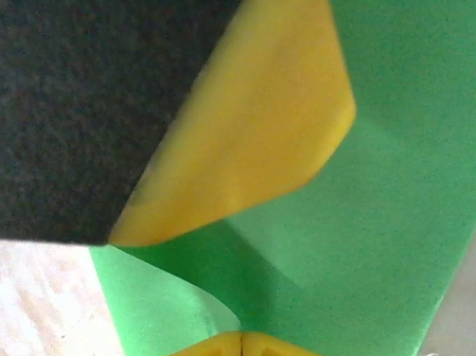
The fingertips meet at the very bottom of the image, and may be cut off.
Within 14 mm, is the end effector aimed at the thin bright green paper sheet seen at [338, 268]? No.
Tell me how far into the scene the thin bright green paper sheet sits, measured from the camera. 94 mm.
